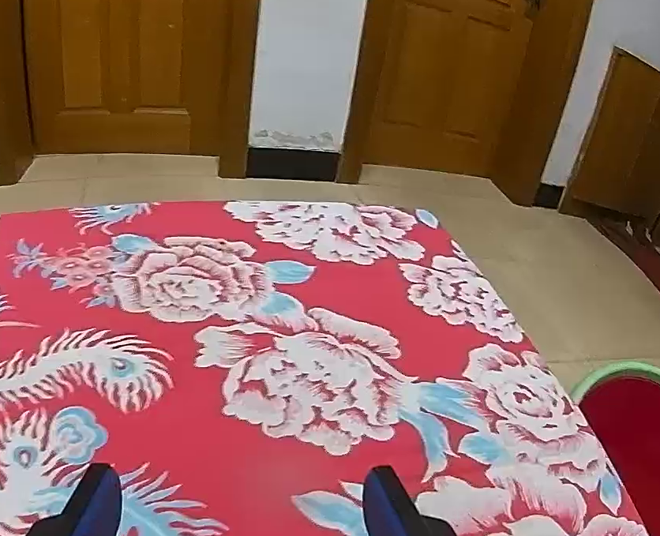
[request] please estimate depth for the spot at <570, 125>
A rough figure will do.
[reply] 7 ft
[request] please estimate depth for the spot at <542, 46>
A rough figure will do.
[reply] 6 ft
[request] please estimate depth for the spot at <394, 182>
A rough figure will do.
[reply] 7 ft
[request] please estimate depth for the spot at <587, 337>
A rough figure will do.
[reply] 5 ft
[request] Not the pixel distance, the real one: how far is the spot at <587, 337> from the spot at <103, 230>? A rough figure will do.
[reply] 5 ft
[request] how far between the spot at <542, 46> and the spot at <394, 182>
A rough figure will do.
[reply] 3 ft
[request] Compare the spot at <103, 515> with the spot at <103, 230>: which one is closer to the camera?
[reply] the spot at <103, 515>
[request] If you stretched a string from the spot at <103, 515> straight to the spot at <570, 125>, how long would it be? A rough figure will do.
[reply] 8 ft
